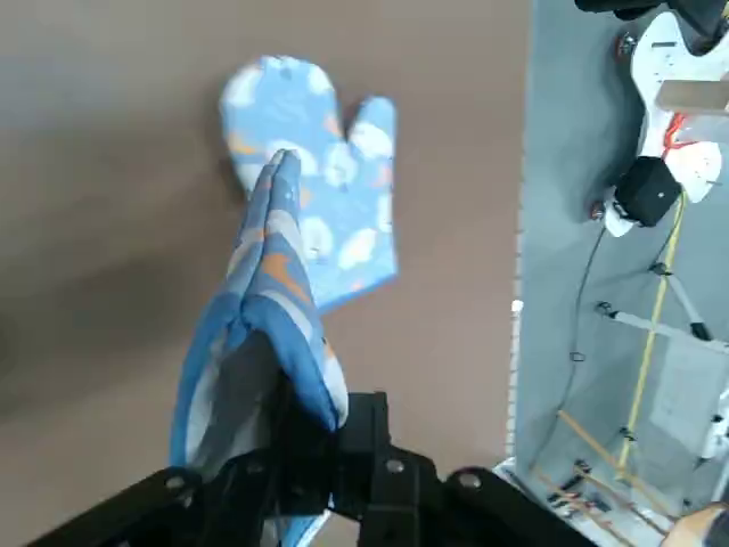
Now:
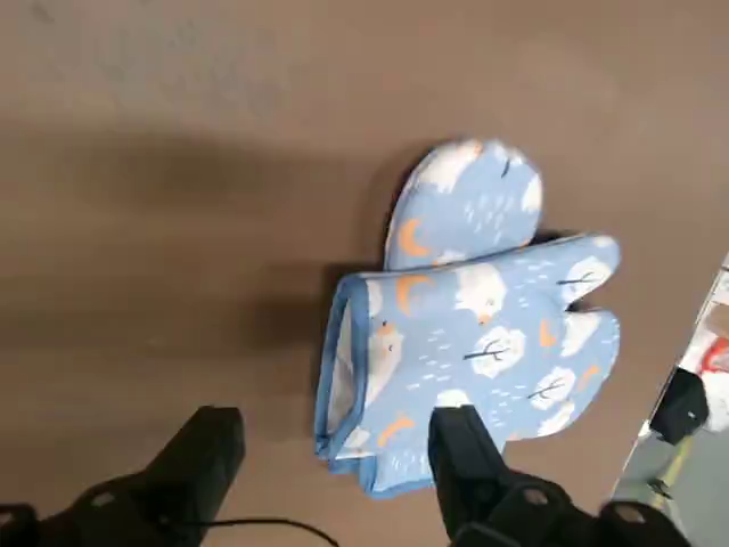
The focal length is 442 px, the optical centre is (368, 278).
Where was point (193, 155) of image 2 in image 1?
[79, 141]
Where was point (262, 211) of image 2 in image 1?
[140, 159]
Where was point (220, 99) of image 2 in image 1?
[77, 101]
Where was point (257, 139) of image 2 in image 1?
[113, 116]
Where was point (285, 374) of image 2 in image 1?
[208, 256]
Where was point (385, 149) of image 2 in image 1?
[200, 90]
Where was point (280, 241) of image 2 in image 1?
[161, 174]
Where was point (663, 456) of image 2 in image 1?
[655, 246]
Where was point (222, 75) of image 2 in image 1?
[70, 85]
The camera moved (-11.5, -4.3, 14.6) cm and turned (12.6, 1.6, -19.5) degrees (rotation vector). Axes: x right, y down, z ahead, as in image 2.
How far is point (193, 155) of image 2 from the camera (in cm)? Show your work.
Same point in image 1: (79, 141)
Lens distortion: small
Without the rotation = (79, 141) rotated by (-12.6, -1.6, 19.5) degrees = (124, 154)
Parallax in x = 124 − 193 = -69 px
Pixels from centre = 124 − 368 = -244 px
Depth = (focal length × move right − pixels from centre × move ahead) / parallax = (442 × (-11.5) − (-244) × 14.6) / (-69) = (-5083 − (-3562.4)) / (-69) = -1520.6 / (-69) = 22.0 cm
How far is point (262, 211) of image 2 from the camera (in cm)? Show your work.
Same point in image 1: (140, 159)
Lens distortion: small
Without the rotation = (140, 159) rotated by (-12.6, -1.6, 19.5) degrees = (172, 188)
Parallax in x = 172 − 262 = -90 px
Pixels from centre = 172 − 368 = -196 px
Depth = (focal length × move right − pixels from centre × move ahead) / parallax = (442 × (-11.5) − (-196) × 14.6) / (-90) = (-5083 − (-2861.6)) / (-90) = -2221.4 / (-90) = 24.7 cm
